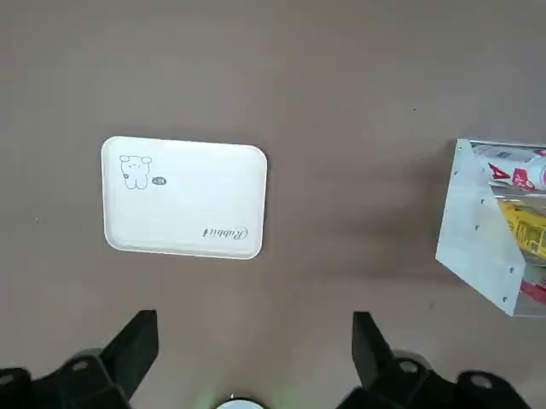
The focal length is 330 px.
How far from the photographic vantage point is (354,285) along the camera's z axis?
668 millimetres

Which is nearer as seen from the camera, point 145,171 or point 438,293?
point 145,171

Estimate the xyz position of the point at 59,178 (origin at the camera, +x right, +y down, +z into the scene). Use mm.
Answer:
(-410, -59, 625)

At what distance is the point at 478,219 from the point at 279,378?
51.1 cm

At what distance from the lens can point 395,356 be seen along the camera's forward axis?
10.9cm

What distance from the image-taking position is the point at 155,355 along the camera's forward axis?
15.3cm

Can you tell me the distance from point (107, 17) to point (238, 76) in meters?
0.243

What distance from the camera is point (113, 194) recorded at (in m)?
0.630

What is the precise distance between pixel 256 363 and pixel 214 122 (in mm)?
508

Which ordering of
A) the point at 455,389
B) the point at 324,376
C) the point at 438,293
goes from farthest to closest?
the point at 324,376
the point at 438,293
the point at 455,389

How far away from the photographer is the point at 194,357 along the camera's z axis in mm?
708

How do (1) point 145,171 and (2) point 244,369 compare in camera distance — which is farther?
(2) point 244,369

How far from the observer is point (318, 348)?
70.1 centimetres

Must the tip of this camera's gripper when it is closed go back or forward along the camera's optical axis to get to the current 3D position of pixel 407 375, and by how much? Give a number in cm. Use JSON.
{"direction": "back", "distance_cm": 6.4}

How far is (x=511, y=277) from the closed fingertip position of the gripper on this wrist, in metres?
0.447

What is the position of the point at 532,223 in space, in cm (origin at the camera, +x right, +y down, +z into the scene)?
(34.5, 1.9, 43.7)

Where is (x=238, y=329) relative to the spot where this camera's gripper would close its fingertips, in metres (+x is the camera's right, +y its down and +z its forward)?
(-0.067, 0.201, 0.536)

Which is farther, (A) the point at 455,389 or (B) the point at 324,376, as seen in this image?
(B) the point at 324,376

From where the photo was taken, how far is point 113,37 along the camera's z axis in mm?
570

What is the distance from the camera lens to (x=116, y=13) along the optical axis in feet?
1.844

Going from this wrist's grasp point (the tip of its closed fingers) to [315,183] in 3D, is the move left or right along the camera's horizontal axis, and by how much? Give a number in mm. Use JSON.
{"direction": "right", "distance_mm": 85}

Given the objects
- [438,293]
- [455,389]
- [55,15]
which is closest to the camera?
[455,389]

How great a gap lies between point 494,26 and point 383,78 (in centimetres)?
20.2

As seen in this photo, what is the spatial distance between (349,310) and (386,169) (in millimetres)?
297

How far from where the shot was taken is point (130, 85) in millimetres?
587

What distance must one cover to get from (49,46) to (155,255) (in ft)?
1.370

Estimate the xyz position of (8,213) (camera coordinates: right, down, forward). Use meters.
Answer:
(-0.521, 0.008, 0.641)
